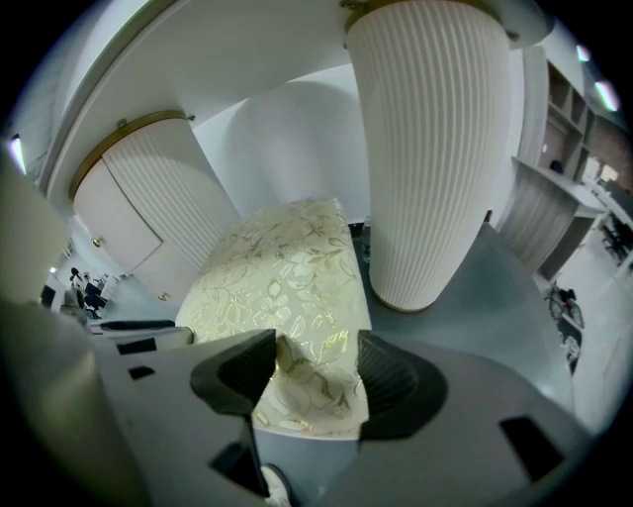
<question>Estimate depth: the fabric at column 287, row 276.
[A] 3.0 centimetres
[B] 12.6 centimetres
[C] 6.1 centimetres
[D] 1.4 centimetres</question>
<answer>[B]</answer>
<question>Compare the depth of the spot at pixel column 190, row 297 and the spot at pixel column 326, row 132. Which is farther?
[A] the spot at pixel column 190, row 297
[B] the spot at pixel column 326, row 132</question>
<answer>[B]</answer>
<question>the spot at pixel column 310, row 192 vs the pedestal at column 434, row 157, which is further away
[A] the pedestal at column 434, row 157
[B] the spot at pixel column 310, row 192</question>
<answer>[B]</answer>
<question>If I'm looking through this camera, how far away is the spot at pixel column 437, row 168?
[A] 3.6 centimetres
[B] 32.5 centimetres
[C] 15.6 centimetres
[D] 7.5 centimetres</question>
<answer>[C]</answer>
